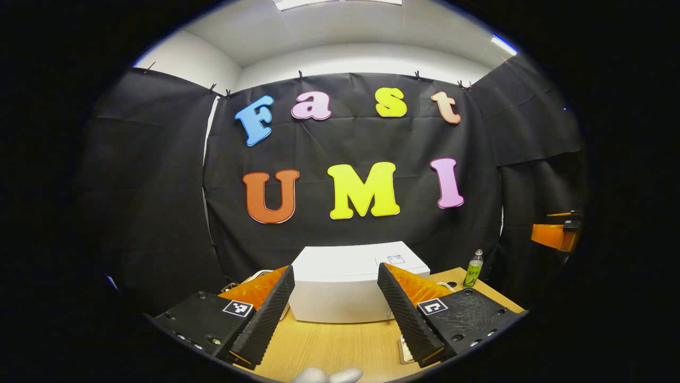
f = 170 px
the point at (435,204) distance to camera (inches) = 29
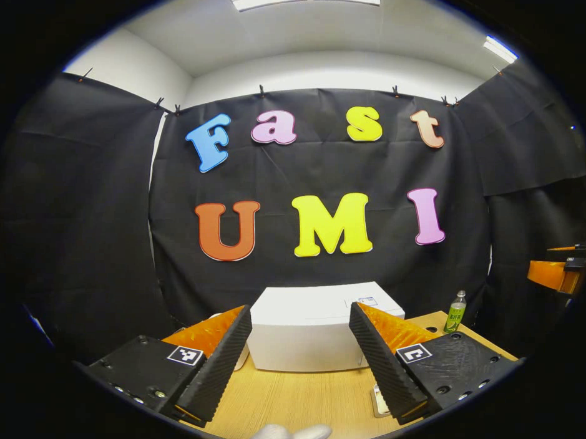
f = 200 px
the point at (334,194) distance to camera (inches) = 32
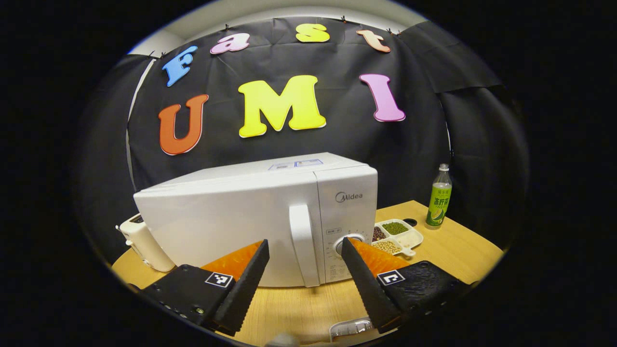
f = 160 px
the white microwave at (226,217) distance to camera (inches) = 6
